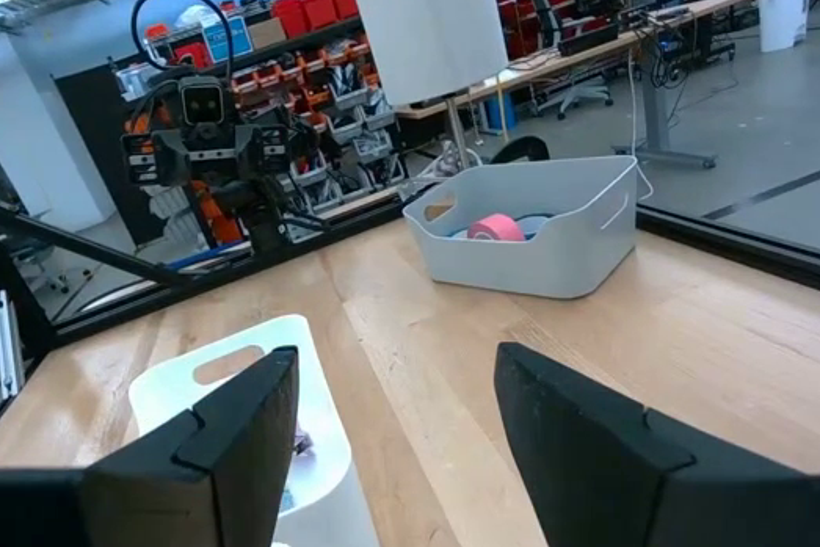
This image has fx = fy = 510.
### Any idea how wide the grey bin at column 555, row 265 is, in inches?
About 8.1 in across.

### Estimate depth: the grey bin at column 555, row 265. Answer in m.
I'd estimate 0.432 m.

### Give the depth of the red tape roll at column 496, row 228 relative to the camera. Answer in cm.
Approximately 46.9 cm.

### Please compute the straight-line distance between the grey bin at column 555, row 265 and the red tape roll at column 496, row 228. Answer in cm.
About 6.5 cm.

